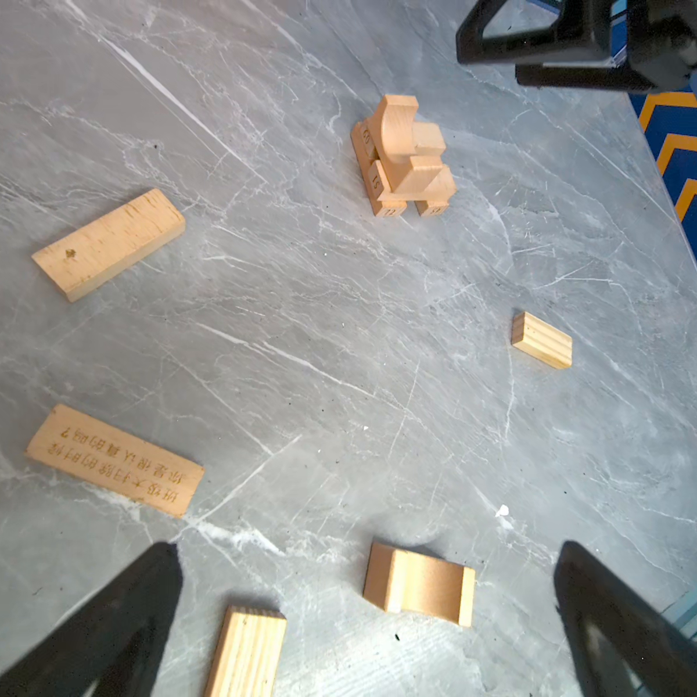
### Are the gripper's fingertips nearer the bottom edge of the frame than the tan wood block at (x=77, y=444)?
yes

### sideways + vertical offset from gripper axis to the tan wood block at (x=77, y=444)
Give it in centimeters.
13.6 cm to the left / 3.7 cm down

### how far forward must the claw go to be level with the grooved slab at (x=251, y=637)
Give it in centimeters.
5.2 cm

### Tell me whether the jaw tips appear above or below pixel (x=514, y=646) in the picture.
above

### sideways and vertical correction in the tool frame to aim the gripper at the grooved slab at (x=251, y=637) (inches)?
2.2 in to the left / 4.9 in down

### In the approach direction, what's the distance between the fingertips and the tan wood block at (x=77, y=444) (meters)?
0.086 m

